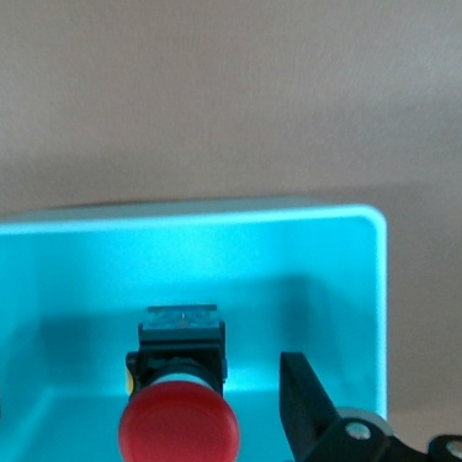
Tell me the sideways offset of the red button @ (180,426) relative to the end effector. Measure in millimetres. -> Right: 13 mm.
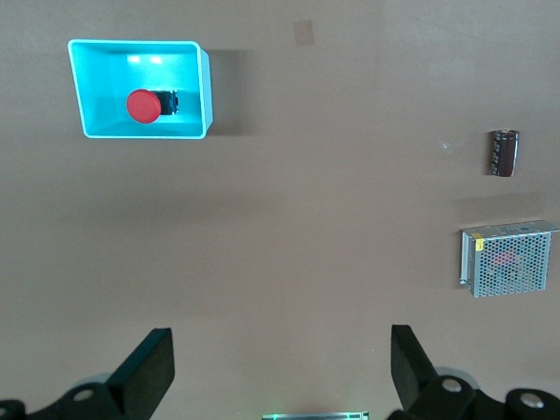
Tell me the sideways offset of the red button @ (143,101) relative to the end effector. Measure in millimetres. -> Left: 173 mm.
